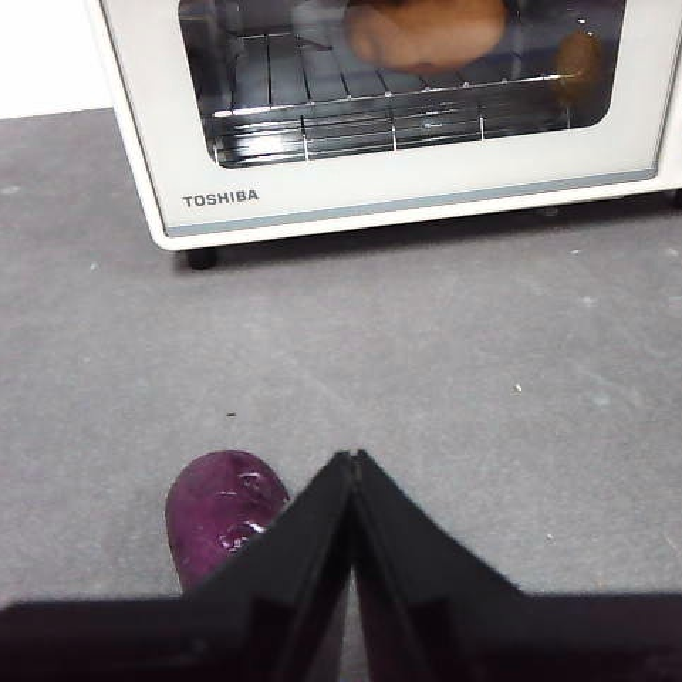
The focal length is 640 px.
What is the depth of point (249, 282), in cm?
39.8
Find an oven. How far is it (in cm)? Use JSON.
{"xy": [672, 117], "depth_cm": 35.7}
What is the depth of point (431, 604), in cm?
6.3
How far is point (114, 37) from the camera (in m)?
0.318
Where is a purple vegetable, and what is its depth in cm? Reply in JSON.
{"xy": [228, 496], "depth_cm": 21.0}
